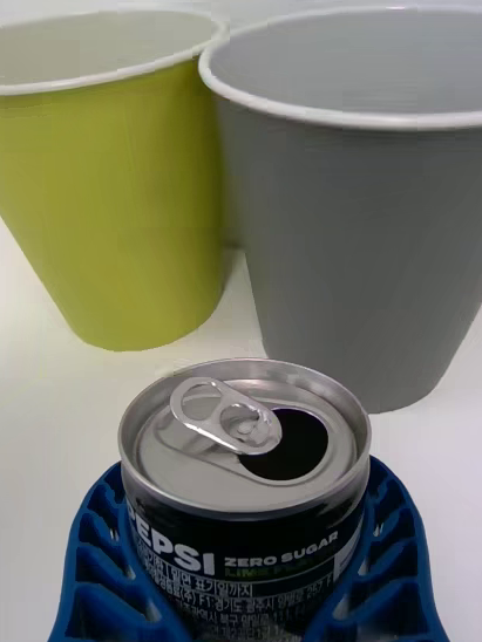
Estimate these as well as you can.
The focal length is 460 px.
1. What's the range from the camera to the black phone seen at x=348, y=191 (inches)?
Not visible
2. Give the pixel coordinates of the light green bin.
x=101, y=186
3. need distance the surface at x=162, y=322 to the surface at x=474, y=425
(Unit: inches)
10.1 in
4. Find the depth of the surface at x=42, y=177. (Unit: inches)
10.8 in
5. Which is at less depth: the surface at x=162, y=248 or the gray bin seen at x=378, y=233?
The gray bin seen at x=378, y=233
